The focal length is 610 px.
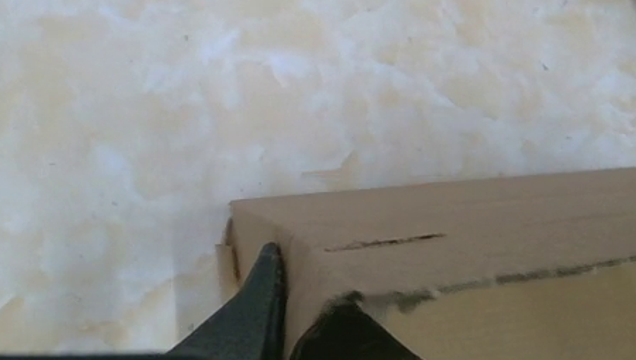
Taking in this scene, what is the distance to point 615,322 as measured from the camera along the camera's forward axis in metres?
0.266

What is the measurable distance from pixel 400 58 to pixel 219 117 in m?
0.094

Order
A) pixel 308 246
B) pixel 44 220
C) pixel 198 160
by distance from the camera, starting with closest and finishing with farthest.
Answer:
pixel 308 246
pixel 44 220
pixel 198 160

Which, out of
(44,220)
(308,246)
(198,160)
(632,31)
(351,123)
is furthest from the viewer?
(632,31)

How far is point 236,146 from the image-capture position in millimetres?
260

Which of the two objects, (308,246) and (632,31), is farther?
(632,31)

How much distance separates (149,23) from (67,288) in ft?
0.386

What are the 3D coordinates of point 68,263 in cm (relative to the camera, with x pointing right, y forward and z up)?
(-9.5, 22.9, -3.2)

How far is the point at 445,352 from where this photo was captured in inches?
9.83

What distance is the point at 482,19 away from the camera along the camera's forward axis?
31.5cm

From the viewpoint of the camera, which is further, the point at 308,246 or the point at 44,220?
the point at 44,220

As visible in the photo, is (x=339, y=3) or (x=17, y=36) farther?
(x=339, y=3)

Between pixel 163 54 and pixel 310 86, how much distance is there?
6.6 cm

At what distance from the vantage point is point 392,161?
279 mm

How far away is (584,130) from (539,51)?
0.047 m

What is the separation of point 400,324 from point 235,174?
0.301 feet

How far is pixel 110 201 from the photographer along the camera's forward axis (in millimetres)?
239

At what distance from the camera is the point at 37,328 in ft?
0.721

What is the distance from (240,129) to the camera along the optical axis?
10.34 inches

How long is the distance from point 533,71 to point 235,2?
0.508 feet

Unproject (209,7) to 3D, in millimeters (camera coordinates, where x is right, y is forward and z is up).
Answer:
(-49, 274, 78)

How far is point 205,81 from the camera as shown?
26.4cm

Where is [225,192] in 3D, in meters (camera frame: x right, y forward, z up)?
(-0.039, 0.253, -0.005)
